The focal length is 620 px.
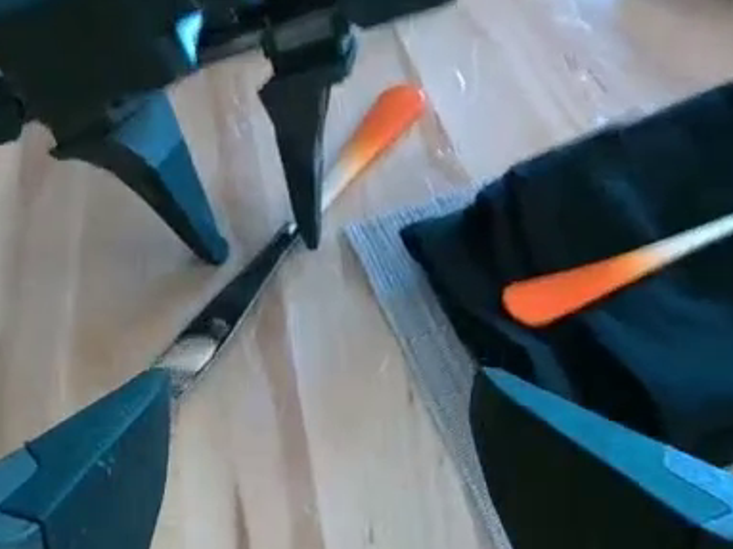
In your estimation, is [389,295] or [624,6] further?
[624,6]

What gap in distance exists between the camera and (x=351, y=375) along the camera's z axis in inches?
8.55

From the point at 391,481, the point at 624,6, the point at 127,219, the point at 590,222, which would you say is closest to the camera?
the point at 391,481

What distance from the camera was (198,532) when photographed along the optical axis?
185 millimetres

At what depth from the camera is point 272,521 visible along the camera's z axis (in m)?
0.187

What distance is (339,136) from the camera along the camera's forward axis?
0.975 feet

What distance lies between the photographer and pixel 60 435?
70 millimetres

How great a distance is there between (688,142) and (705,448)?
0.371 ft

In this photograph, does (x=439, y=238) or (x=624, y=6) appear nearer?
(x=439, y=238)

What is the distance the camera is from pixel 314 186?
0.240m

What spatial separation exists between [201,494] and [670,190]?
19.2 centimetres

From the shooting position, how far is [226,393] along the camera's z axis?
215 mm

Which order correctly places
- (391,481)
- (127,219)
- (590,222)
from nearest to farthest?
1. (391,481)
2. (590,222)
3. (127,219)

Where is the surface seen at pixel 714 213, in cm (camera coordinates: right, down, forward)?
(11.8, -2.1, 23.2)

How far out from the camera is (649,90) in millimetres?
299

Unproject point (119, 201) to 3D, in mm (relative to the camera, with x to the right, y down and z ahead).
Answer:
(-118, -35, 283)

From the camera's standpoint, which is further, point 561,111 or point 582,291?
point 561,111

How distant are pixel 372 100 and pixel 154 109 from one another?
114mm

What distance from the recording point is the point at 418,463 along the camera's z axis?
196mm

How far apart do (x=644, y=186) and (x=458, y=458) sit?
0.118 metres

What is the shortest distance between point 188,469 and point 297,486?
1.48 inches

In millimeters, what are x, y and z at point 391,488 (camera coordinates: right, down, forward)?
(7, 66, 192)

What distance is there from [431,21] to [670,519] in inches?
12.96
